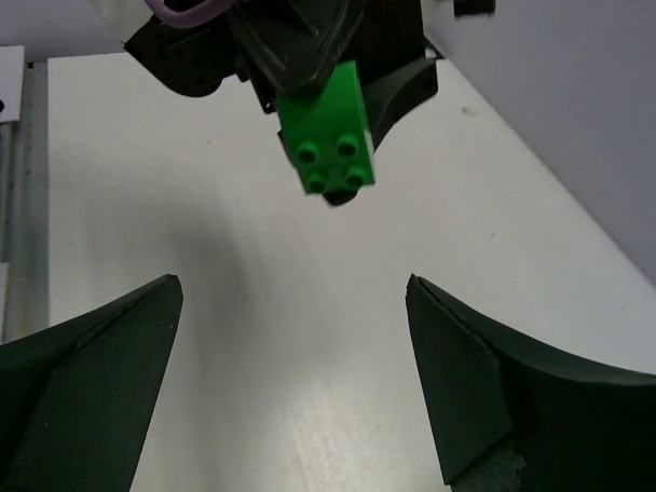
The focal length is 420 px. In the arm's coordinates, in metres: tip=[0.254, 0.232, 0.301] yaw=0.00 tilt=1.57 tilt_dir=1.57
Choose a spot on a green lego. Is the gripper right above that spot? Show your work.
Green lego: at (326, 131)
Spot straight below the gripper: (254, 461)
Offset right in the image ≈ 0.007 m
Offset up in the image ≈ 0.052 m
Image right, in the arm's axes = (cos(yaw), sin(yaw)) = (cos(0.00), sin(0.00)) = (1.000, 0.000)
Image up, in the arm's axes = (-sin(yaw), cos(yaw)) = (0.000, 1.000)
Move = offset right · image right + offset up · image up = 0.007 · (1.000, 0.000) + 0.052 · (0.000, 1.000) = (0.007, 0.052) m
Goal = tip + move = (0.254, 0.232) + (0.007, 0.052) = (0.261, 0.284) m
Length of the move = √(0.007² + 0.052²) = 0.052 m
Lined up (within 0.02 m)? 0.052 ≥ 0.02, so no
